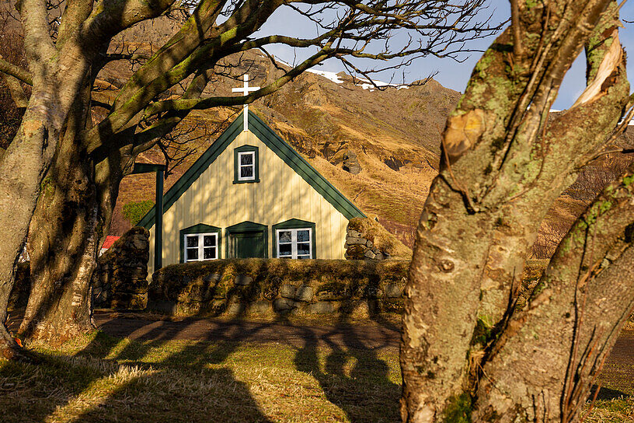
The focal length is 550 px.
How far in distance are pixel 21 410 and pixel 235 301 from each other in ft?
38.5

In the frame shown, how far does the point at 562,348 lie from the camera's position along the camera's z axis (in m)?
2.72

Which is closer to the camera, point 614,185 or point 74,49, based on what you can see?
point 614,185

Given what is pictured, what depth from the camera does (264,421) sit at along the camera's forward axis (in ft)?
13.7

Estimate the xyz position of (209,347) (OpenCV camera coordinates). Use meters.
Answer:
(-1.84, 2.32, 9.49)

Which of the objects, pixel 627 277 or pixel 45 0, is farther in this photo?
pixel 45 0

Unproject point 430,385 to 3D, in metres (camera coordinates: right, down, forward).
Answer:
(0.62, 0.94, 3.01)

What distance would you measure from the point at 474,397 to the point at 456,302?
519 mm

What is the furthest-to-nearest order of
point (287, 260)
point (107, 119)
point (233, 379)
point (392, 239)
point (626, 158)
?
point (626, 158)
point (392, 239)
point (287, 260)
point (107, 119)
point (233, 379)

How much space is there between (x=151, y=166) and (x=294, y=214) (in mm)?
5657

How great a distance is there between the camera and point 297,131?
258ft

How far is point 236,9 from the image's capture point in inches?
344

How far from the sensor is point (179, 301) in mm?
15638

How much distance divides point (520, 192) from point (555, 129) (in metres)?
0.41

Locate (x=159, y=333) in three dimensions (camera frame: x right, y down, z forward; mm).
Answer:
(-3261, 2515, 11471)

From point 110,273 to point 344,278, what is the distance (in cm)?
843

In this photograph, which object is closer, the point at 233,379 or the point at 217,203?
the point at 233,379

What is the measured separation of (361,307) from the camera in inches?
572

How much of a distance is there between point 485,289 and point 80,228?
7.38 meters

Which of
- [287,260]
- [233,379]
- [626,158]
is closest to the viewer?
[233,379]

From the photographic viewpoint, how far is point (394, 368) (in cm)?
779

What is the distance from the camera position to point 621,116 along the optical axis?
117 inches

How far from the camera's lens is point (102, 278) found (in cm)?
1845
